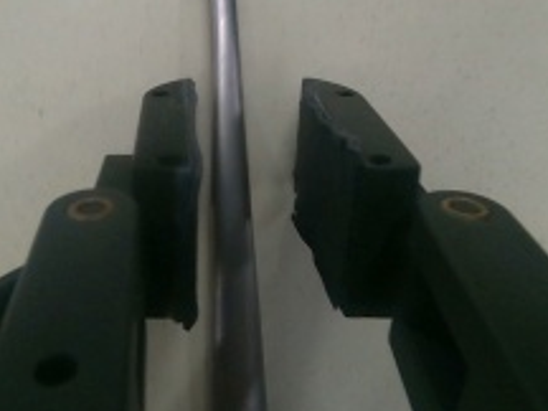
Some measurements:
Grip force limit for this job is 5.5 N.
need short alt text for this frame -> Open black gripper fingers on either side of a shiny metal rod over a pale surface.
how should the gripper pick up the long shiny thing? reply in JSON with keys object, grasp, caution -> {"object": "long shiny metal rod or handle", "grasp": "centre it between the two fingers, then close evenly from both sides", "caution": "smooth surface may slip, so check the grip before lifting"}
Estimate how far from the lens the point at (232, 130) is. I need it in m. -> The z-distance from the camera to the point at (232, 130) is 0.108 metres.
Which one's further back, the point at (199, 16) or the point at (397, 293)? -> Out of the point at (199, 16) and the point at (397, 293), the one further from the camera is the point at (199, 16).
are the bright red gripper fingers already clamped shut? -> The fingers are black rather than red, and they're open.
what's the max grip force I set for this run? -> The grip force limit is 5.5 N.
